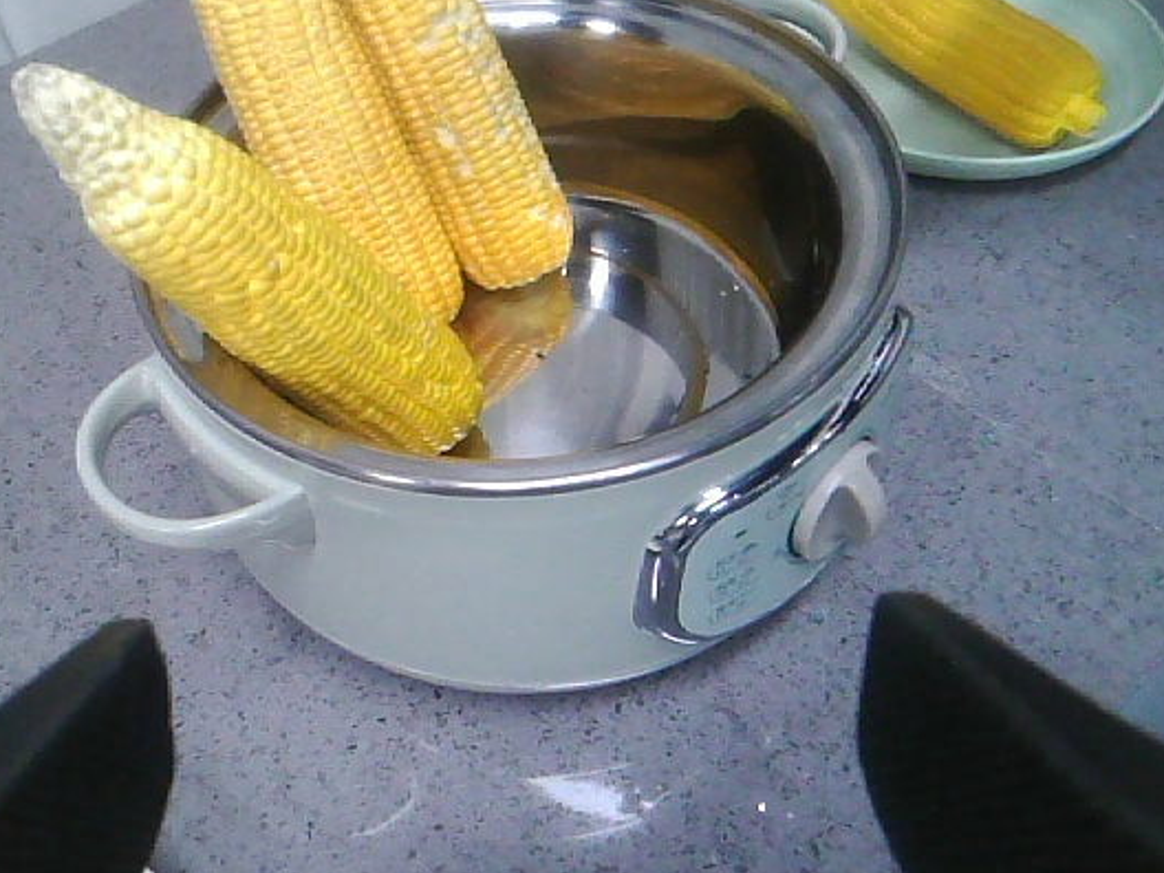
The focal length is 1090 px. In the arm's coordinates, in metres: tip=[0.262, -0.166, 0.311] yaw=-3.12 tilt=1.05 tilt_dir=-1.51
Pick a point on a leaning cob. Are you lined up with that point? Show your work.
Leaning cob: at (254, 261)
Spot straight below the gripper: below the picture
Gap right in the picture ≈ -0.069 m
Gap up in the picture ≈ 0.150 m
Picture right, in the arm's axes = (cos(yaw), sin(yaw)) = (cos(-3.12), sin(-3.12)) = (-1.000, -0.022)
Picture up, in the arm's axes = (-sin(yaw), cos(yaw)) = (0.022, -1.000)
Move = gap right × picture right + gap up × picture up = -0.069 × (-1.000, -0.022) + 0.150 × (0.022, -1.000) = (0.072, -0.148) m
Target = tip + move = (0.262, -0.166) + (0.072, -0.148) = (0.334, -0.314) m
Distance to move = √(0.072² + (-0.148)²) = 0.165 m
Lined up (within 0.02 m)? 0.165 ≥ 0.02, so no
